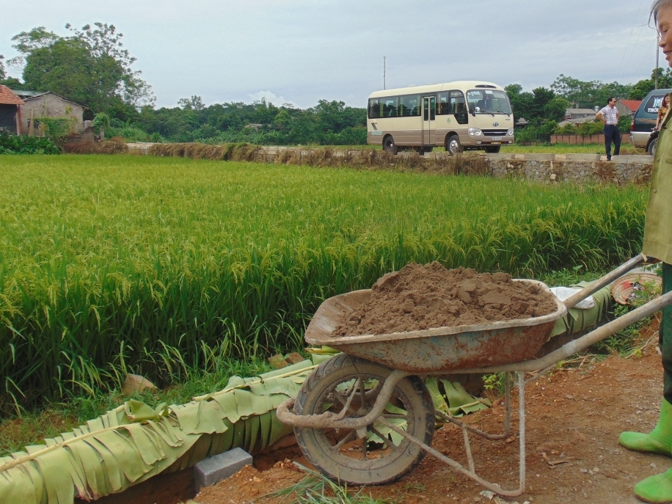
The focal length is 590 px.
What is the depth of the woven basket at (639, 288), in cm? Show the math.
Opposite edges: (610, 288), (661, 288)
True span ≈ 36.7 cm
Span in the image = 661 - 610 = 51 px
Distance from the camera = focal length · true span / span in the image = 590 · 36.7 / 51 = 424.6 cm
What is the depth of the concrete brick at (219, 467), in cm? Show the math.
Opposite edges: (194, 486), (252, 456)
True span ≈ 25.6 cm
Span in the image = √((252 - 194)² + (486 - 456)²) = 65 px
Distance from the camera = focal length · true span / span in the image = 590 · 25.6 / 65 = 232.4 cm
